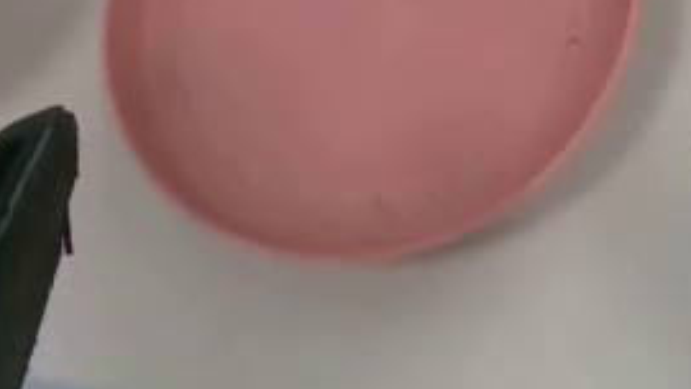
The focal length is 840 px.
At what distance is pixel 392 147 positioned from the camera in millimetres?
275

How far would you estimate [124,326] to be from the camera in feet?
0.937

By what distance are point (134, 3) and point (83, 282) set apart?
0.104 meters

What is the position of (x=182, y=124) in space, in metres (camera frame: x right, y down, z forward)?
(-0.058, -0.025, 0.296)

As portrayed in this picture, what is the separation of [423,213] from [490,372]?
52 mm

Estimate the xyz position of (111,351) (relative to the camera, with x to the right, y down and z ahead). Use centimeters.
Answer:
(-8.0, 5.3, 28.5)

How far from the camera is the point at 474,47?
0.275 meters

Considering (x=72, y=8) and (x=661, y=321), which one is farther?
(x=72, y=8)

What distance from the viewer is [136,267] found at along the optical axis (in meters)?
0.289

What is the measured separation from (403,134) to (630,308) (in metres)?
0.088

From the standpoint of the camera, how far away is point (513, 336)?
0.827ft

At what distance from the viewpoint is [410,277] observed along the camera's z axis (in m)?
0.264

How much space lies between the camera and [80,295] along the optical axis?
292mm

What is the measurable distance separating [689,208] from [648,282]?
0.082 ft

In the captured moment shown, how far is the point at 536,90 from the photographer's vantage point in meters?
0.267

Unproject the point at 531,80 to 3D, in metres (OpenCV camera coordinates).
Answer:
(0.059, -0.037, 0.268)

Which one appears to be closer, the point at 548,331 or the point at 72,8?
the point at 548,331

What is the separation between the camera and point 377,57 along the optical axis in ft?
0.931

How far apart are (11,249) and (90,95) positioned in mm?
225

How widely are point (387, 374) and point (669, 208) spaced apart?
0.320ft
